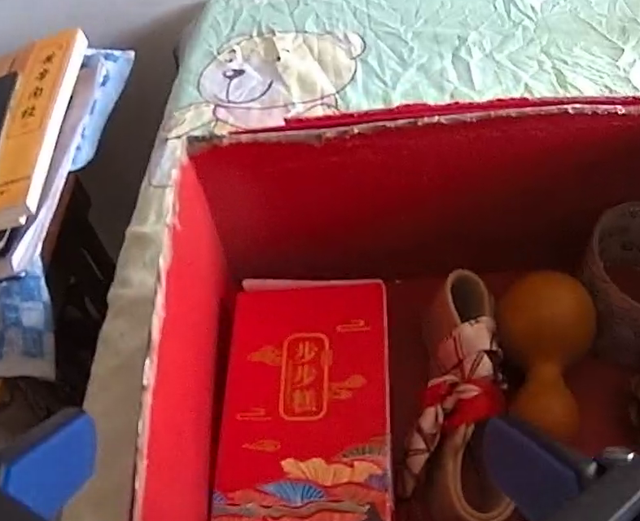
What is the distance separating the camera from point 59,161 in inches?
19.01

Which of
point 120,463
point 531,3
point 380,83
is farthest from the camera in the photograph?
point 531,3

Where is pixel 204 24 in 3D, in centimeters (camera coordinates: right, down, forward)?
(-12.0, -24.9, 60.0)

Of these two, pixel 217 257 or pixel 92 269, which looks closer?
pixel 217 257

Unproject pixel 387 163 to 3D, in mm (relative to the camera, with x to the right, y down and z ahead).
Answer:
(33, -47, 294)

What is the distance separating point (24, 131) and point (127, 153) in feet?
1.05

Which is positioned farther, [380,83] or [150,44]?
[150,44]

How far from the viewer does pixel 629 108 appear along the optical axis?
10.60 inches

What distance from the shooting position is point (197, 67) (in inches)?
21.58

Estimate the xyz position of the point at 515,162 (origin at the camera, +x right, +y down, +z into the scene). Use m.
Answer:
(0.099, -0.050, 0.295)

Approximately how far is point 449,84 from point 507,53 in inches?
3.10

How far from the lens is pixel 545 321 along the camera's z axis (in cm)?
28.7

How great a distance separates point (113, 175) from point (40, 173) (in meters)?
0.37

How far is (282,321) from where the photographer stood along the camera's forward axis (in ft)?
1.01

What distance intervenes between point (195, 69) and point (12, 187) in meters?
0.21

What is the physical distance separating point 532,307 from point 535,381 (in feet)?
0.12

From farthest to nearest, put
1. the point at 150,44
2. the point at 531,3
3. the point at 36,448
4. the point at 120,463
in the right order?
the point at 150,44, the point at 531,3, the point at 120,463, the point at 36,448

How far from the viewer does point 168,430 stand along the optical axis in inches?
8.38

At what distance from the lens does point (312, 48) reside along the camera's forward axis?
0.55 metres

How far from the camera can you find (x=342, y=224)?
328mm

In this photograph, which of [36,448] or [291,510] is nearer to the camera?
[36,448]

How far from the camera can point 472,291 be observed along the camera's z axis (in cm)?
30.9

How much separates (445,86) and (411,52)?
5.9 centimetres
